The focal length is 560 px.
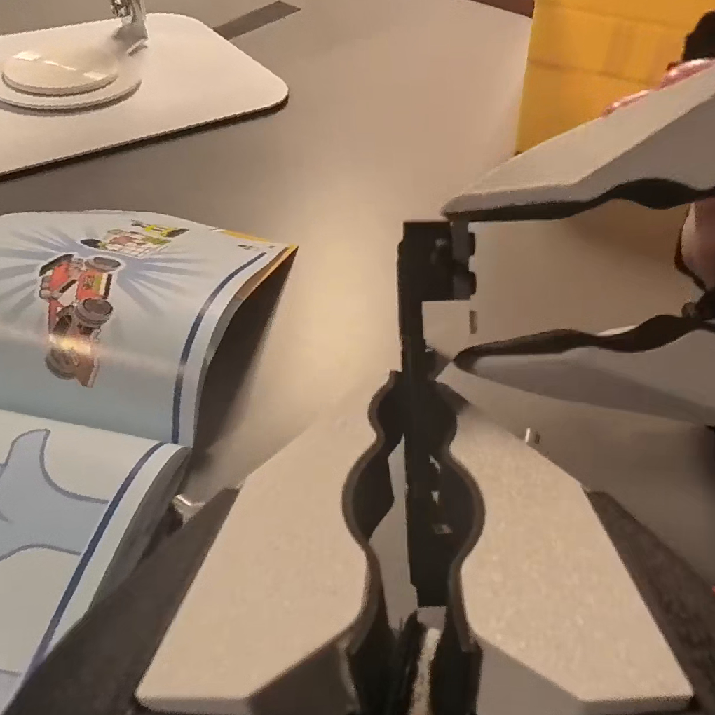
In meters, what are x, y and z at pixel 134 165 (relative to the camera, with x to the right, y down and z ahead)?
(-0.114, -0.095, 0.334)

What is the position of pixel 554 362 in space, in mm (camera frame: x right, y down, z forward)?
(42, 2, 114)

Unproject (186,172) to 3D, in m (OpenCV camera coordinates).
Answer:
(-0.087, -0.092, 0.331)

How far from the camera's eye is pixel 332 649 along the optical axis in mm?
65

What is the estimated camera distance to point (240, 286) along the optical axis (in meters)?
0.223

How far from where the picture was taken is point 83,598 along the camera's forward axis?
0.494 ft

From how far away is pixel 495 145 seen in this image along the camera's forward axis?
36.2 centimetres

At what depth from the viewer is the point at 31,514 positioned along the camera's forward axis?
0.166 m

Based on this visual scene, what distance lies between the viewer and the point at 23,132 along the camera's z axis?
0.347 metres

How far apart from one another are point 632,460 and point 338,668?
0.169 metres

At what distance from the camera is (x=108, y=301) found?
0.686 feet

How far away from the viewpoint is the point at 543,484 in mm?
92

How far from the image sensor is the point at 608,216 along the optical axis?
31.1 centimetres
